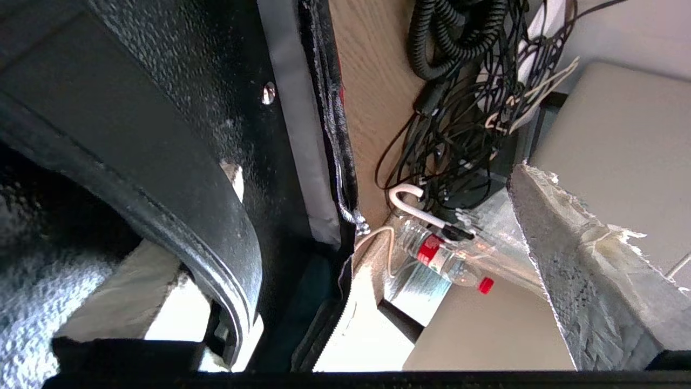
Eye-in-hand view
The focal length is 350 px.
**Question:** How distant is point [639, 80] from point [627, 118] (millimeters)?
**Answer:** 105

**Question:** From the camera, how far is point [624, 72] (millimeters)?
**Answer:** 739

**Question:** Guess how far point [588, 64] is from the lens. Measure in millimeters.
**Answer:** 794

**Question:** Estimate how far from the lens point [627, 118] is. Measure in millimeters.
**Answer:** 693

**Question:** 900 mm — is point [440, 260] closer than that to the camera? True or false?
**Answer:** true

